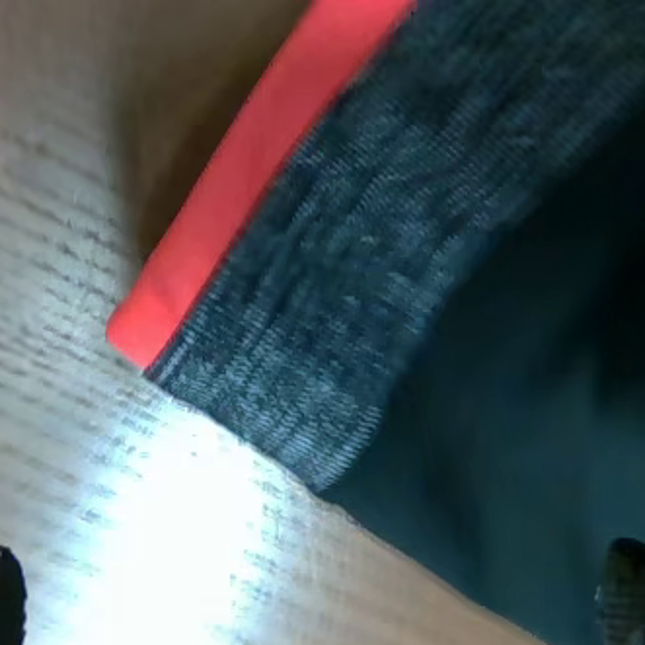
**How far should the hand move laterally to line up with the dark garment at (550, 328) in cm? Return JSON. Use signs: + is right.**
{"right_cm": 4.8}

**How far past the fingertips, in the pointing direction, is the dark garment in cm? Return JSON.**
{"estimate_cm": 3.7}

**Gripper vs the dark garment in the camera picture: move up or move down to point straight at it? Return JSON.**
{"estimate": "up"}

